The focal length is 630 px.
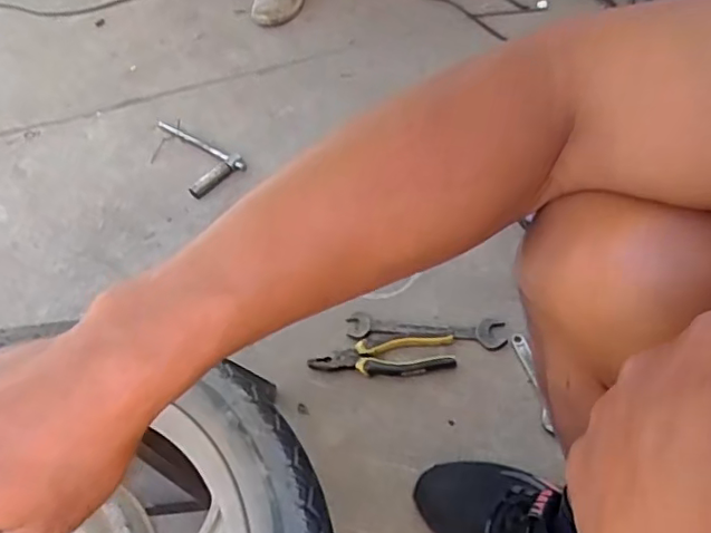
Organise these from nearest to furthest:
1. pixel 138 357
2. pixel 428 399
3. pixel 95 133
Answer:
pixel 138 357 → pixel 428 399 → pixel 95 133

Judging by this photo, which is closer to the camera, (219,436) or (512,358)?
(219,436)

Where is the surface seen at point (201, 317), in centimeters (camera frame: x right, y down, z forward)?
(-6.7, 2.2, 27.6)

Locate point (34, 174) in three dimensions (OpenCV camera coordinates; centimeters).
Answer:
(-58.6, -16.8, 117.5)

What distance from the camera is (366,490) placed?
0.76 meters

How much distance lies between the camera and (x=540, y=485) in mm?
673

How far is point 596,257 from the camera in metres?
0.28

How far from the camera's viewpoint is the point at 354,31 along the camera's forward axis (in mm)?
1249

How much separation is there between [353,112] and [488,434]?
0.68 meters

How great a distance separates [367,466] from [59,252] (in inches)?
25.06

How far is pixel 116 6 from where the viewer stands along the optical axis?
1.42 metres

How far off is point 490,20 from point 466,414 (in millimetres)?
790

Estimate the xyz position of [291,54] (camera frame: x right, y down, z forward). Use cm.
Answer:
(-12.3, -41.3, 124.5)

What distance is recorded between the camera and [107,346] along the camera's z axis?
27.9cm

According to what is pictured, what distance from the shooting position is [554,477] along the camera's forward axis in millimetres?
706

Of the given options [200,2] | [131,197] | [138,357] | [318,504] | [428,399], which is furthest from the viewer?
[200,2]

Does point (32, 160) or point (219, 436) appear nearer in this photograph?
point (219, 436)

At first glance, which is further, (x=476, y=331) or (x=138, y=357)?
(x=476, y=331)

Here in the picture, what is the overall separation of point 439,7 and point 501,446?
2.852 ft

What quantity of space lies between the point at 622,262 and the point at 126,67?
1273mm

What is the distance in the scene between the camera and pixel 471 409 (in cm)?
79.3

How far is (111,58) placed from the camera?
1347 mm

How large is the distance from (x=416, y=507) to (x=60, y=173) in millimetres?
878
